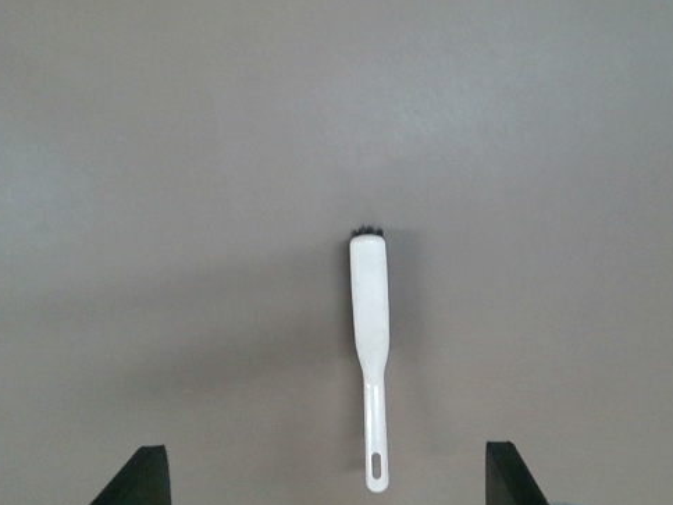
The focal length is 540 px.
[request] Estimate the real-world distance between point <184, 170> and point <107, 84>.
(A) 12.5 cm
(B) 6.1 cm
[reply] (A) 12.5 cm
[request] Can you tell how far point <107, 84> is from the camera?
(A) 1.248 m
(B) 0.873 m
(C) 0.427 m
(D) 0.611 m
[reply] (D) 0.611 m
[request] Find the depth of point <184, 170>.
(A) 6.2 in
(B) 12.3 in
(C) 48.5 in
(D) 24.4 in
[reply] (D) 24.4 in
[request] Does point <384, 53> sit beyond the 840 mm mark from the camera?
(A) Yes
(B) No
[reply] (B) No
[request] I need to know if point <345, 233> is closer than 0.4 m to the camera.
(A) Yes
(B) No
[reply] (B) No
